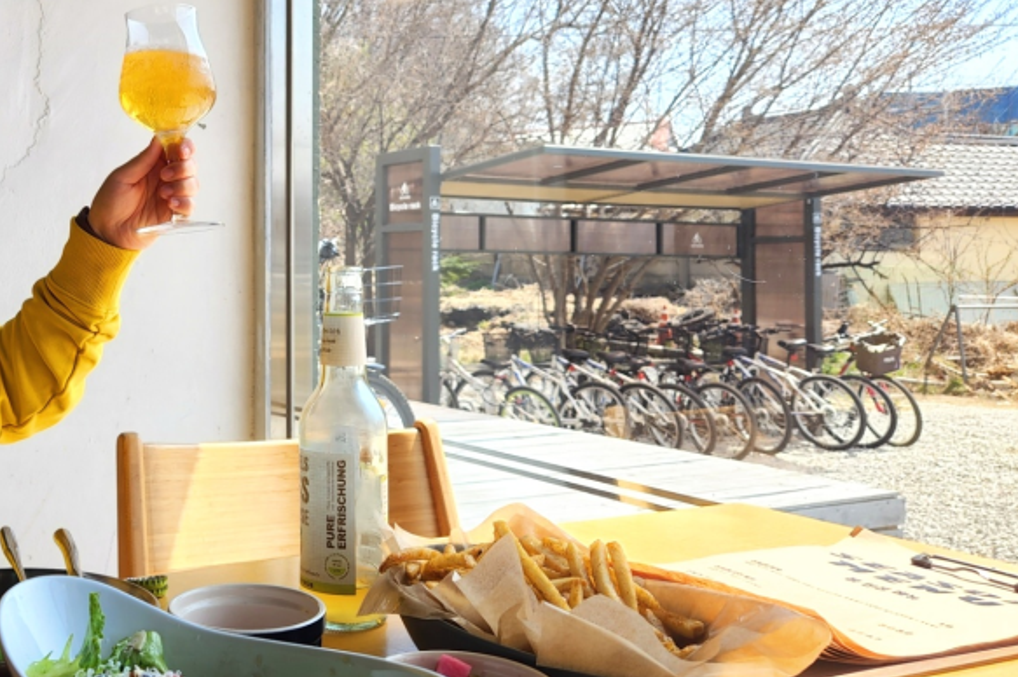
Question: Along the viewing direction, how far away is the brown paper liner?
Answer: About 96.3 centimetres from the camera.

